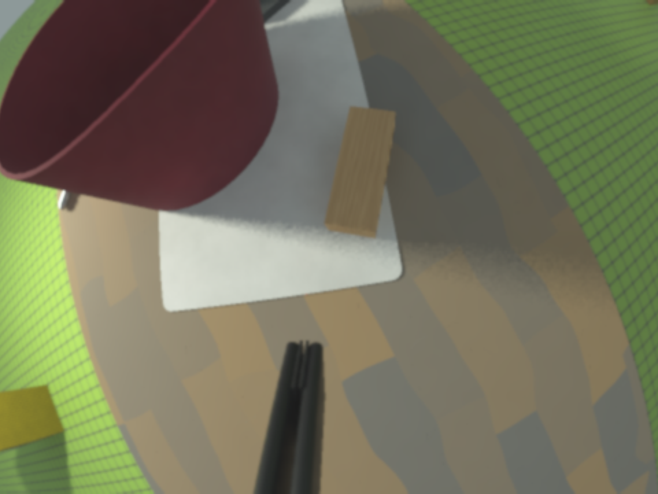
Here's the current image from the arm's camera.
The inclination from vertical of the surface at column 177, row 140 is 8 degrees.
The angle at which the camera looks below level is 77 degrees.
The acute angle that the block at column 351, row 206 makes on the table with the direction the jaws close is 79 degrees.
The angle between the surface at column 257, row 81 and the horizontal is 83 degrees.
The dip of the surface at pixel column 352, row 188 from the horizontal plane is 0 degrees.
